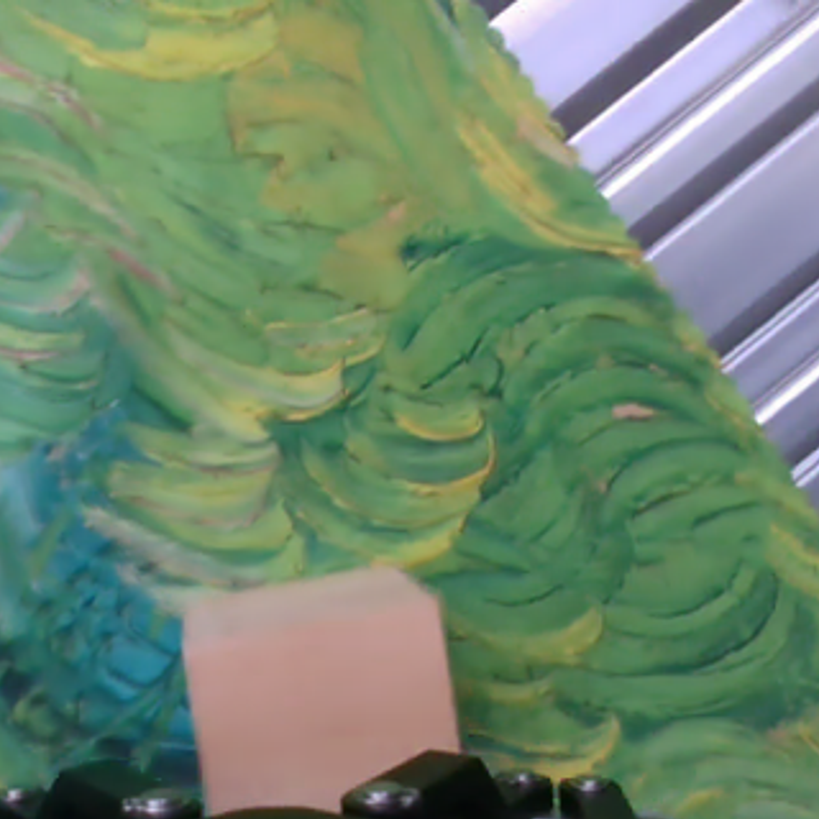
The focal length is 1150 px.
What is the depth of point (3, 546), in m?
0.316
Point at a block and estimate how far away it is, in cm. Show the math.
Location: (321, 694)
Edge pixels: (192, 715), (445, 675)
Size in the image = √((445 - 192)² + (715 - 675)²) = 256 px
True size ≈ 6.0 cm
Depth = focal length · true size / size in the image = 1150 · 6.0 / 256 = 27.0 cm
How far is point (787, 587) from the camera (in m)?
0.341
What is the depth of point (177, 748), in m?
0.323
